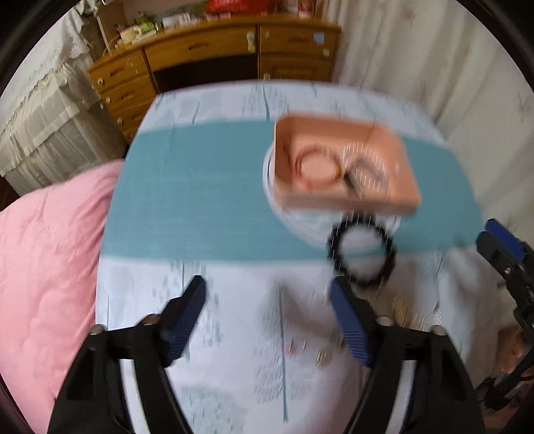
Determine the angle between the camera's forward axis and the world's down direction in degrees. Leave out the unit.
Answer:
25
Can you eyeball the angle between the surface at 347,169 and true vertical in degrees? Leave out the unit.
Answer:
87
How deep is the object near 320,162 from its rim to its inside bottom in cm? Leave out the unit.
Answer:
4.4
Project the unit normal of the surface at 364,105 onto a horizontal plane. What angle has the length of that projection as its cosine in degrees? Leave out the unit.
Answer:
90
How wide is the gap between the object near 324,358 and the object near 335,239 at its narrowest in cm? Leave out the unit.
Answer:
7.2
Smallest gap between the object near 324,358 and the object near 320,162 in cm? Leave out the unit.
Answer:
14.6
